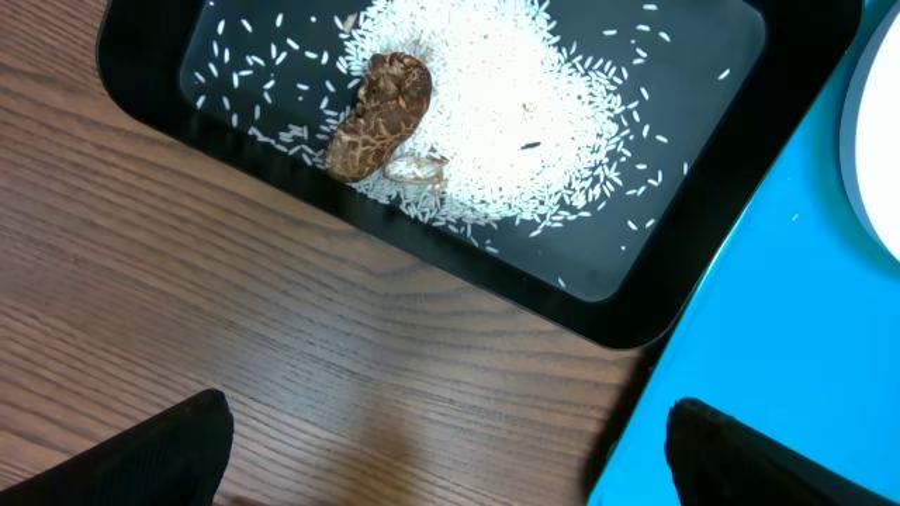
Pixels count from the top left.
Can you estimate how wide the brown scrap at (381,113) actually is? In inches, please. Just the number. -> 1.1
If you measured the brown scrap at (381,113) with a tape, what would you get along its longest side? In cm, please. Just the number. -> 6.1
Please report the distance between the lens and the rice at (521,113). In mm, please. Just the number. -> 225
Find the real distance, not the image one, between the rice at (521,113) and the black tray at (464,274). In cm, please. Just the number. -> 8.4
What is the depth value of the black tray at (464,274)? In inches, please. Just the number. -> 8.7
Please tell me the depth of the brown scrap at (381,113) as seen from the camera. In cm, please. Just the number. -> 19.9
